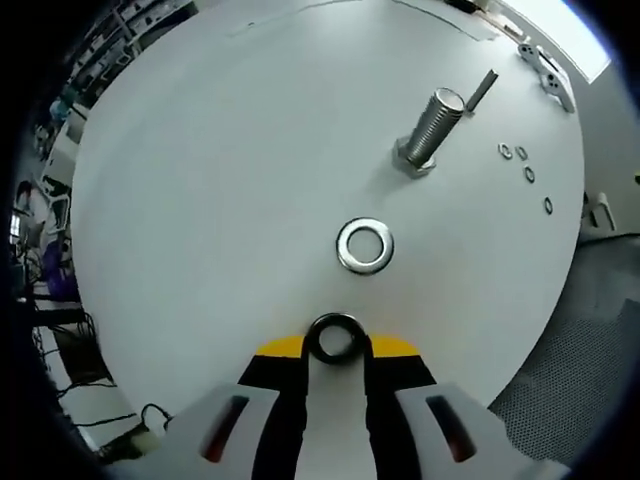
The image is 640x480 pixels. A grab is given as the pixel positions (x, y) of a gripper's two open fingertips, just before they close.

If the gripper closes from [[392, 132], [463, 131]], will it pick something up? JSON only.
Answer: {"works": true}

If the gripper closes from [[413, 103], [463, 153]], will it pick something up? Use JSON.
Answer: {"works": true}

